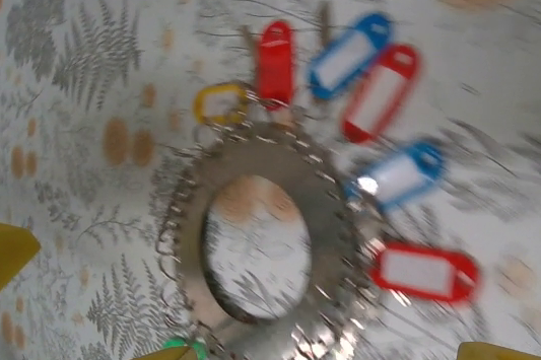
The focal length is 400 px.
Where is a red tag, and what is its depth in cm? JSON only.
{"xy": [379, 97], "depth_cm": 18.6}
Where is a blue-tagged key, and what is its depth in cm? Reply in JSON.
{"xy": [354, 52], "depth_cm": 19.2}
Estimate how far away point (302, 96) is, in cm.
21.1
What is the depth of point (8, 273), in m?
0.24
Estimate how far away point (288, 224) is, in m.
0.22
